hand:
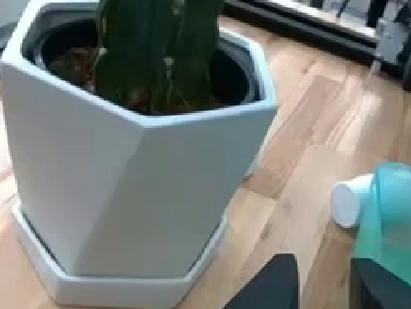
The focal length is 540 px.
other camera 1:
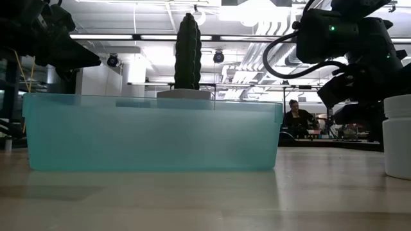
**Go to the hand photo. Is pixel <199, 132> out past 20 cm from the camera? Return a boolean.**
true

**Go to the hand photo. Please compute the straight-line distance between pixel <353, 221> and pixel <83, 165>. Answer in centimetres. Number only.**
23.2

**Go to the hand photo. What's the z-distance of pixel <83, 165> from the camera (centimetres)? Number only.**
25.8

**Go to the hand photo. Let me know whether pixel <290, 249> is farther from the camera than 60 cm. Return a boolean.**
false

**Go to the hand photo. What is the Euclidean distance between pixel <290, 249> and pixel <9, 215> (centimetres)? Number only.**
19.3

